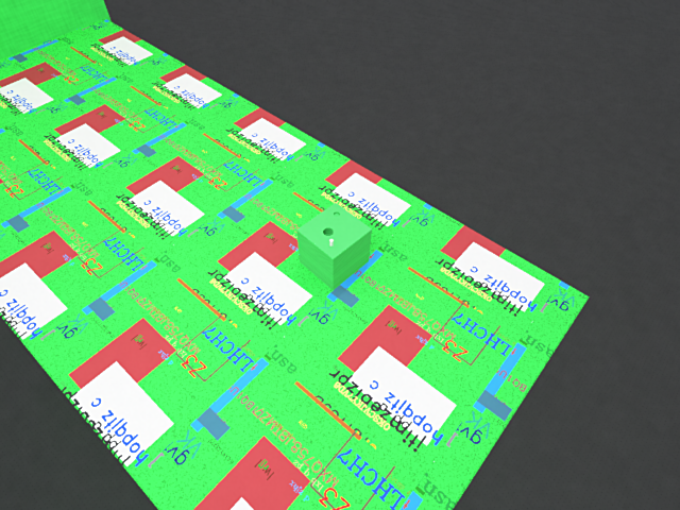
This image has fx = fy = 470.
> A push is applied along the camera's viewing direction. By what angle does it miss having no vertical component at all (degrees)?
52
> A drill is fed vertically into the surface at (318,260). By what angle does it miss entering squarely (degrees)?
90
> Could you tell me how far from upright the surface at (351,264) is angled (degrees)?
0
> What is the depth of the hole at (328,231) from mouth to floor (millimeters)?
11
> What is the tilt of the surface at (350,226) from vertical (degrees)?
90
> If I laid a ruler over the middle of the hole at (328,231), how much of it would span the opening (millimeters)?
14
